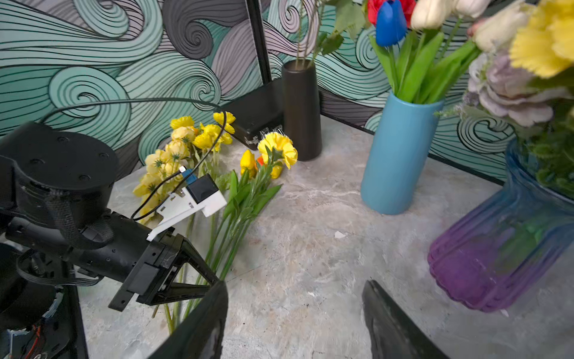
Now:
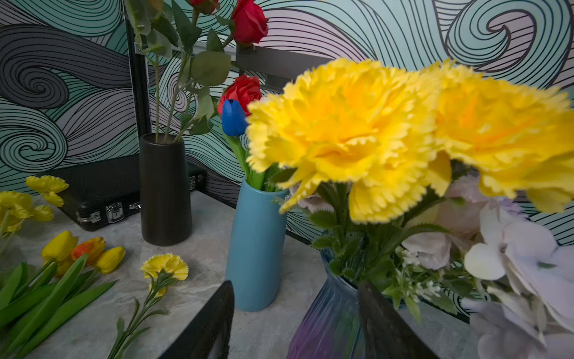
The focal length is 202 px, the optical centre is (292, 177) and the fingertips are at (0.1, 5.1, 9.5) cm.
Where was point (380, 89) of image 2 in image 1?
out of view
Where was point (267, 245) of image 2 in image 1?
[411, 157]
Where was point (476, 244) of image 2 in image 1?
out of view
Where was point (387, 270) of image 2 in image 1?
out of view
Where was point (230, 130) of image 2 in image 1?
[387, 39]
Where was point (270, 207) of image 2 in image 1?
[422, 120]
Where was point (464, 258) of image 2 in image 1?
out of view
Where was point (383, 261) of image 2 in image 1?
out of view
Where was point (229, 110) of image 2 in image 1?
[388, 15]
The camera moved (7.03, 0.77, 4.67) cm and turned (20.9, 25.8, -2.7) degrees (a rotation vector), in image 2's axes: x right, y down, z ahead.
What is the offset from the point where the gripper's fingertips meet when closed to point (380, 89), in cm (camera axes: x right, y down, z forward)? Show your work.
Same point in image 1: out of view, so can't triangulate
Estimated depth: about 7.7 cm
Right of the camera: about 3.3 cm
Down from the camera: about -3.1 cm
From the fingertips = (right, down, depth) - fingertips = (3.3, -3.1, 7.7) - (0.1, 5.1, 9.5) = (3.2, -8.2, -1.8) cm
Between the fingers? no
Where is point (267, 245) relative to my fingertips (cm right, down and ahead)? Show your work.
Same point in image 1: (411, 157)
Lens distortion: small
Without the rotation = (411, 157) rotated by (-20.9, -25.8, 2.7) degrees = (309, 234)
Parallax in x = 309 - 267 = 42 px
Pixels from centre = 309 - 292 = 17 px
Depth = (focal length * move right - pixels from centre * move ahead) / parallax = (202 * 7.03 - 17 * 4.67) / 42 = (1420.06 - 79.39) / 42 = 1340.67 / 42 = 31.9 cm
Right of the camera: about -3.9 cm
Down from the camera: about 10.0 cm
From the fingertips = (right, down, depth) - fingertips = (-3.9, 10.0, 31.9) - (0.1, 5.1, 9.5) = (-4.0, 4.9, 22.4) cm
Between the fingers? no
